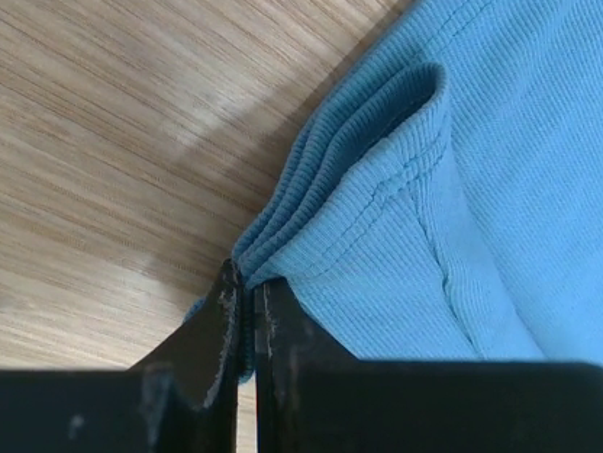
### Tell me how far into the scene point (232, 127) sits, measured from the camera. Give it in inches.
Approximately 5.5 inches.

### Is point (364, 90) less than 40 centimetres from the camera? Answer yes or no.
yes

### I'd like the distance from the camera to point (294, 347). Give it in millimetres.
Somewhere near 89 millimetres.

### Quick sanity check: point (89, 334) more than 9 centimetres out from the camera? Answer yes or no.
yes

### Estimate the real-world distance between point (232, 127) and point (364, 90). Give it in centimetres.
About 3.7 centimetres, straight-line.

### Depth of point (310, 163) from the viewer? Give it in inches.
It's 5.8 inches away.

